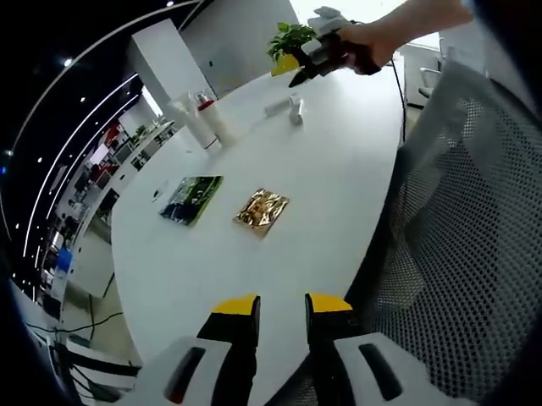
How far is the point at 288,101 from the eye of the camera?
1.437 feet

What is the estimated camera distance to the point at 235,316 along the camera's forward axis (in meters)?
0.081

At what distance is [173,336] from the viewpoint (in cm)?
17.0

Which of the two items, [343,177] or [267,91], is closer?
[343,177]

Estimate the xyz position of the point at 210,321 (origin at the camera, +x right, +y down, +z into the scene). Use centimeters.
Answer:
(-3.5, 5.5, 7.4)

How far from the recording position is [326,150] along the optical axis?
10.87 inches

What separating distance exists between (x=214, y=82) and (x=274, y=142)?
3.588 meters

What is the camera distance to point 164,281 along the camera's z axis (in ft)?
0.763

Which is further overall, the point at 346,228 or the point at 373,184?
the point at 373,184

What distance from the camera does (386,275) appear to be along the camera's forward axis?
15.0 cm

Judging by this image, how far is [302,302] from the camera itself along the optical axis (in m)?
0.157

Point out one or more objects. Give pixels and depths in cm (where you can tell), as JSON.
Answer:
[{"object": "white table", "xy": [339, 186], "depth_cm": 22.3}, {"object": "green packet", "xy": [192, 199], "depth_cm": 32.6}, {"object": "gold foil packet", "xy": [262, 211], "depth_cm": 24.3}, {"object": "grey mesh chair", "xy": [474, 237]}, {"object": "potted plant", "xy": [292, 38]}]

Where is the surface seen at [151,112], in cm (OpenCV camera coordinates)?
(-373.6, -293.8, 356.9)

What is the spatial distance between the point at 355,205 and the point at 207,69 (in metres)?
3.867

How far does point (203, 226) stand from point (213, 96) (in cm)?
306.5

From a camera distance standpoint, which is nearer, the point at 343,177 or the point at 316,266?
the point at 316,266

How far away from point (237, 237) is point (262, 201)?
0.061 metres

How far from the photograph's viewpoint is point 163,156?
0.670m
